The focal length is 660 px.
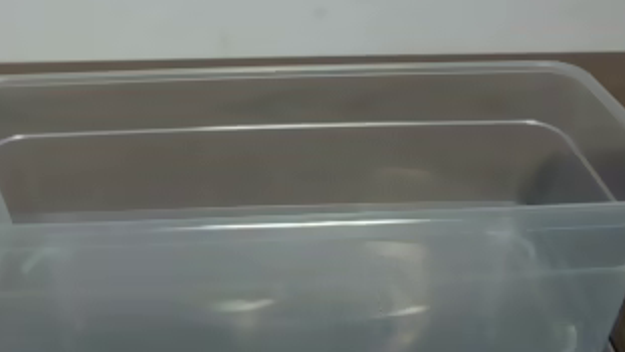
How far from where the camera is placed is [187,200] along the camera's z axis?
0.369 meters

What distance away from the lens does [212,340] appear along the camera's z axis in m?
0.264

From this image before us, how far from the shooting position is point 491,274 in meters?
0.247

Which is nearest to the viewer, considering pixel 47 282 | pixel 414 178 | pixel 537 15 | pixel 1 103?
pixel 47 282

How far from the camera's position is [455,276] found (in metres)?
0.246

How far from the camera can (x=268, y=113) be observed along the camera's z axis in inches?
13.47

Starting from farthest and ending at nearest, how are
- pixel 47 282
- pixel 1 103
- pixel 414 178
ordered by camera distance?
pixel 414 178, pixel 1 103, pixel 47 282

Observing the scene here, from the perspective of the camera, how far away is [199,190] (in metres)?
0.366

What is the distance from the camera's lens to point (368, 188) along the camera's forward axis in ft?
1.216

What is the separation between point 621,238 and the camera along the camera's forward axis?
0.238 meters

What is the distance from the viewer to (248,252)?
232 millimetres

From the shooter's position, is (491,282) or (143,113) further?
(143,113)

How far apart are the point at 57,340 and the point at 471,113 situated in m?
0.227

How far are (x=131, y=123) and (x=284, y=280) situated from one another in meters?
0.145

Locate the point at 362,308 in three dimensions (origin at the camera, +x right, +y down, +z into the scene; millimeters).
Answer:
(19, 51, 255)

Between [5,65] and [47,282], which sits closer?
[47,282]

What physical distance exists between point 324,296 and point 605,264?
10.7 cm

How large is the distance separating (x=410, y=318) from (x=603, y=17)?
0.454m

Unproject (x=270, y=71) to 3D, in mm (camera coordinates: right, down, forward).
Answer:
(-22, -53, 331)

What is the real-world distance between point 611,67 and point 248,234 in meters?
0.483

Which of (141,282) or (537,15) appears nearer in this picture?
(141,282)

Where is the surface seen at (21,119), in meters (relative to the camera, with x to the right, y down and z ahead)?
(-0.150, -0.029, 0.332)

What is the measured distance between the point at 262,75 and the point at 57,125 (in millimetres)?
110
